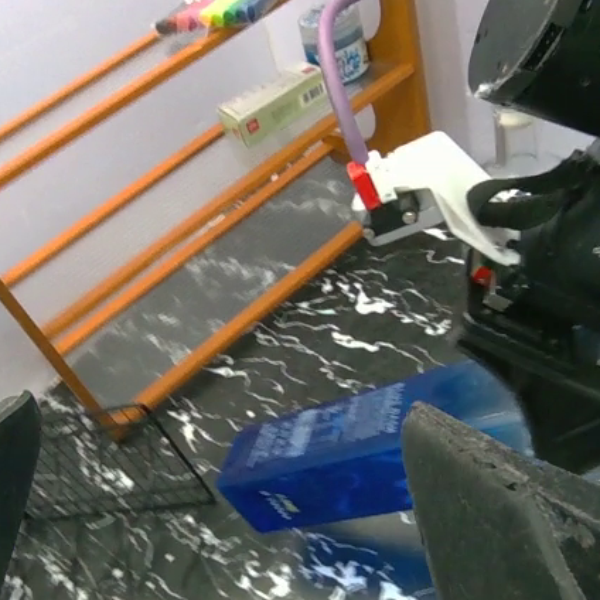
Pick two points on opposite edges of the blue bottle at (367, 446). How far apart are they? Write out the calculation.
True span ~ 7.3 cm
Edge pixels: (352, 396), (388, 511)
Span in pixels = sqrt((388 - 352)**2 + (511 - 396)**2) = 121 px
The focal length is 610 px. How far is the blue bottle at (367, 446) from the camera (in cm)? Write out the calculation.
Distance from the camera = focal length * true span / span in pixels = 610 * 7.3 / 121 = 36.8 cm
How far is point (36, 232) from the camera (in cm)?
68.3
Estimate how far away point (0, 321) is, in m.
0.695
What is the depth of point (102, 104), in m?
0.484
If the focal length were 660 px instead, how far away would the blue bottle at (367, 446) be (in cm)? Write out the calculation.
Distance from the camera = focal length * true span / span in pixels = 660 * 7.3 / 121 = 39.8 cm
